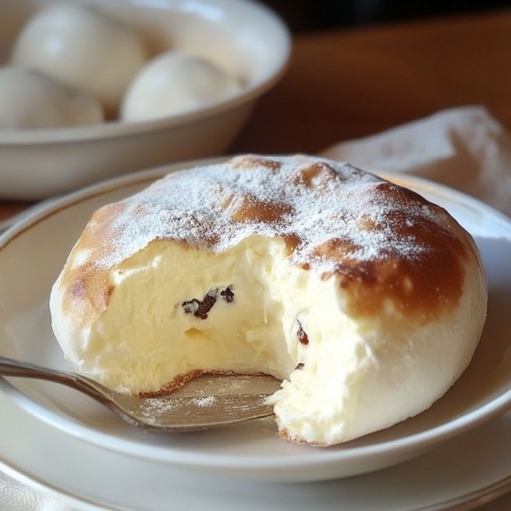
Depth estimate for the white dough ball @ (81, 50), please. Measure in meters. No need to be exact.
about 0.54 meters
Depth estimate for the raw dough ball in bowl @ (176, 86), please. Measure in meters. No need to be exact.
about 0.50 meters
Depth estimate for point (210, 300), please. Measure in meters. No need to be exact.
about 0.37 meters
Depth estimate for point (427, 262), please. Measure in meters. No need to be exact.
about 0.34 meters
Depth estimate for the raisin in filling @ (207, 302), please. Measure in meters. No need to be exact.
about 0.37 meters
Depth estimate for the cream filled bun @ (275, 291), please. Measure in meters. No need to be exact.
about 0.36 meters
